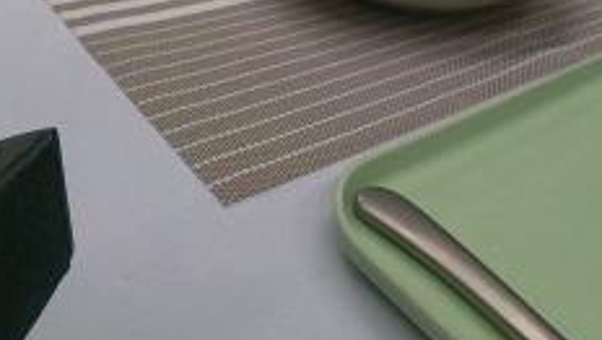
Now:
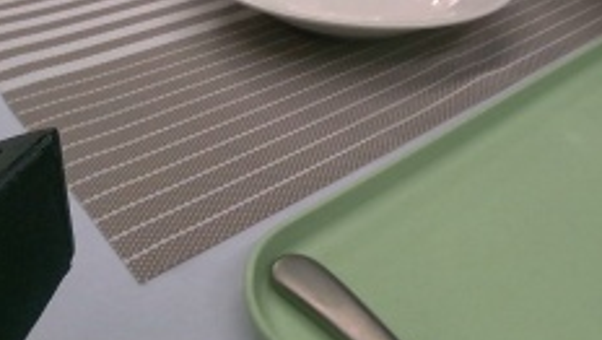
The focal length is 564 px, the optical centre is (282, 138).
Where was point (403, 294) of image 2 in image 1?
[486, 232]
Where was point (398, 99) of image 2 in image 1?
[466, 66]
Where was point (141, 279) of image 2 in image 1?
[225, 202]
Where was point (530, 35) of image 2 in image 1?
[594, 19]
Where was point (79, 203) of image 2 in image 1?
[159, 133]
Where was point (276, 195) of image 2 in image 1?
[353, 140]
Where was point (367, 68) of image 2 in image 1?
[433, 38]
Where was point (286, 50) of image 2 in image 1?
[353, 17]
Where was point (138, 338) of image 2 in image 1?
[227, 252]
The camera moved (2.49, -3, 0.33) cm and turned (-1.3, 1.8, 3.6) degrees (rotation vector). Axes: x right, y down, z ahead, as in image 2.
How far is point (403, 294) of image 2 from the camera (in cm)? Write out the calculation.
Match in image 1: (486, 232)
Lens distortion: small
Corrected for the turn = (486, 232) rotated by (1.3, -1.8, -3.6) degrees = (471, 206)
Disparity in y = 206 - 294 = -88 px
Pixels from centre = 206 - 138 = 68 px
Depth = (focal length · move down - pixels from centre · move ahead) / disparity = (564 · (-3) - 68 · 0.33) / (-88) = (-1692 - 22.44) / (-88) = -1714.44 / (-88) = 19.5 cm
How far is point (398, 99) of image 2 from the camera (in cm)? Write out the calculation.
Match in image 1: (466, 66)
Lens distortion: small
Corrected for the turn = (466, 66) rotated by (1.3, -1.8, -3.6) degrees = (442, 43)
Disparity in y = 43 - 99 = -56 px
Pixels from centre = 43 - 138 = -95 px
Depth = (focal length · move down - pixels from centre · move ahead) / disparity = (564 · (-3) - (-95) · 0.33) / (-56) = (-1692 - (-31.35)) / (-56) = -1660.65 / (-56) = 29.7 cm
